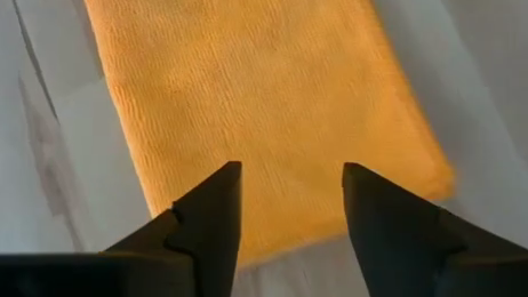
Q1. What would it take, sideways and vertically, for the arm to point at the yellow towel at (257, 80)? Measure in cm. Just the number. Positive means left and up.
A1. [1.1, 0.6]

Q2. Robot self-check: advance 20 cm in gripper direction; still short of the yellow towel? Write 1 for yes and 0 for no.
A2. 0

